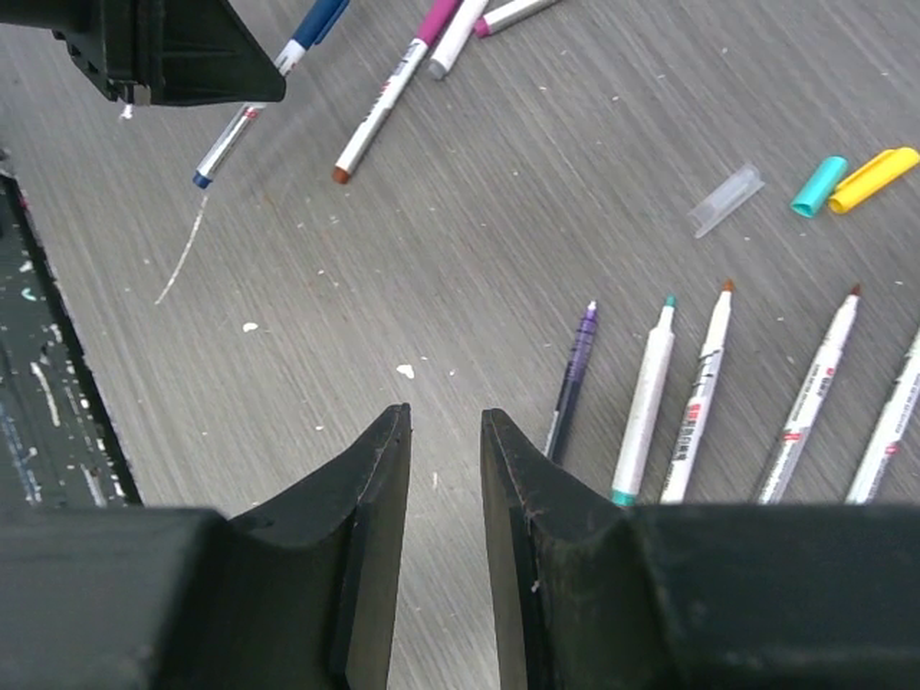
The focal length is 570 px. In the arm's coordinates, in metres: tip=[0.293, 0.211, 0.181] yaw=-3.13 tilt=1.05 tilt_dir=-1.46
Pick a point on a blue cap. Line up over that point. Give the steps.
Blue cap: at (810, 200)
Where the gripper would land: (500, 433)
Gap right in the image ≈ 0.161 m
Gap up in the image ≈ 0.115 m
Image right, in the arm's axes = (cos(yaw), sin(yaw)) = (cos(-3.13), sin(-3.13)) = (-1.000, -0.012)
Image up, in the arm's axes = (-sin(yaw), cos(yaw)) = (0.012, -1.000)
Move = gap right * image right + gap up * image up = 0.161 * (-1.000, -0.012) + 0.115 * (0.012, -1.000) = (-0.160, -0.117) m
New position = tip + move = (0.293, 0.211) + (-0.160, -0.117) = (0.133, 0.094) m
Distance to move = sqrt((-0.160)^2 + (-0.117)^2) = 0.198 m
Lined up before the move (within 0.02 m)? 0.198 >= 0.02, so no
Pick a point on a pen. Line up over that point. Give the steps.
Pen: at (318, 32)
Where the gripper would land: (500, 433)
Gap right in the image ≈ -0.096 m
Gap up in the image ≈ 0.227 m
Image right, in the arm's axes = (cos(yaw), sin(yaw)) = (cos(-3.13), sin(-3.13)) = (-1.000, -0.012)
Image up, in the arm's axes = (-sin(yaw), cos(yaw)) = (0.012, -1.000)
Move = gap right * image right + gap up * image up = -0.096 * (-1.000, -0.012) + 0.227 * (0.012, -1.000) = (0.099, -0.226) m
New position = tip + move = (0.293, 0.211) + (0.099, -0.226) = (0.392, -0.015) m
Distance to move = sqrt(0.099^2 + (-0.226)^2) = 0.247 m
Lined up before the move (within 0.02 m)? 0.247 >= 0.02, so no
